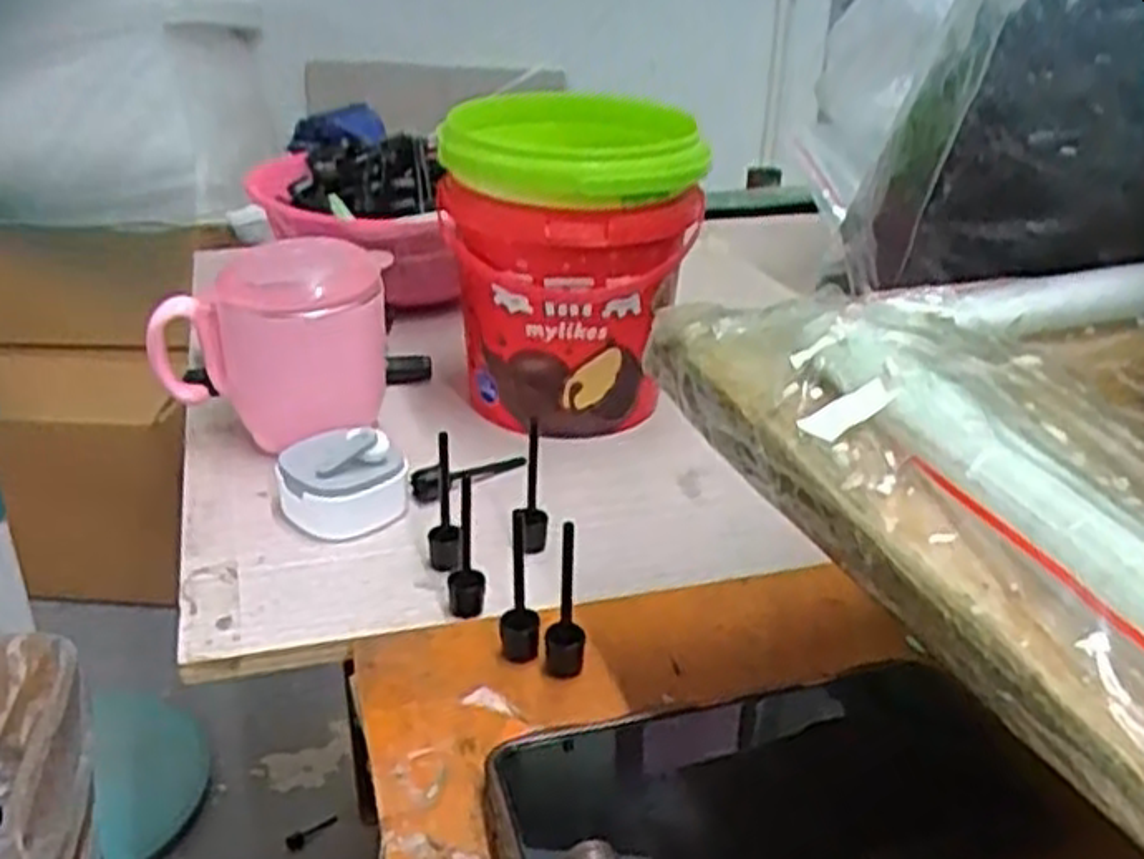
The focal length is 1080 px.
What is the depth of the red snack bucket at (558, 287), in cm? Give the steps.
Endpoints: (573, 92), (573, 438)
Physical size ≈ 18.1 cm
Size in pixels = 438 - 92 = 346 px
Depth = focal length · physical size / size in pixels = 1080 · 18.1 / 346 = 56.5 cm
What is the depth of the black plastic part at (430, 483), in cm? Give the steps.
Endpoints: (413, 498), (521, 456)
Physical size ≈ 5.7 cm
Size in pixels = √((521 - 413)² + (498 - 456)²) = 116 px
Depth = focal length · physical size / size in pixels = 1080 · 5.7 / 116 = 53.1 cm
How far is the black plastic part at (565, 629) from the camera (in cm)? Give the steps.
Endpoints: (564, 522), (564, 679)
Physical size ≈ 5.7 cm
Size in pixels = 679 - 522 = 157 px
Depth = focal length · physical size / size in pixels = 1080 · 5.7 / 157 = 39.2 cm
